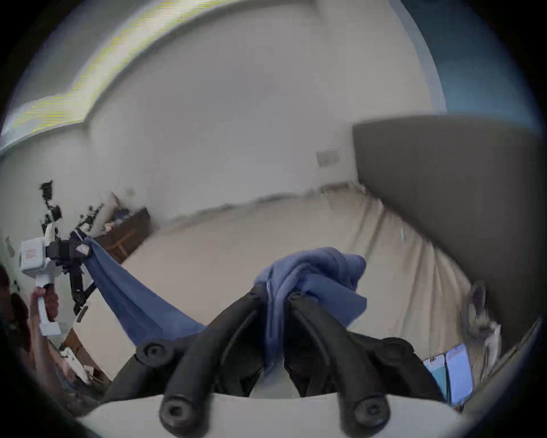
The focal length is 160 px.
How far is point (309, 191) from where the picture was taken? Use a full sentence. The photo places point (309, 191) at a depth of 1.36 meters.
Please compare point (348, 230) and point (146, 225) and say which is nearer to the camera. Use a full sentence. Of point (146, 225) and point (348, 230), the one nearer the lens is point (348, 230).
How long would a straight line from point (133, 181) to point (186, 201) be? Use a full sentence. The Euclidean distance from point (133, 181) to point (186, 201) measures 0.81 meters.
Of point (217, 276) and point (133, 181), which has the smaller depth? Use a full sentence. Comparing point (217, 276) with point (133, 181), the nearer to the camera is point (217, 276).
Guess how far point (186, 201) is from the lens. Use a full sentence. In camera coordinates, point (186, 201) has a depth of 1.48 meters.
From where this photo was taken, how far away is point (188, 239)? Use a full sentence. Point (188, 239) sits 1.04 meters from the camera.
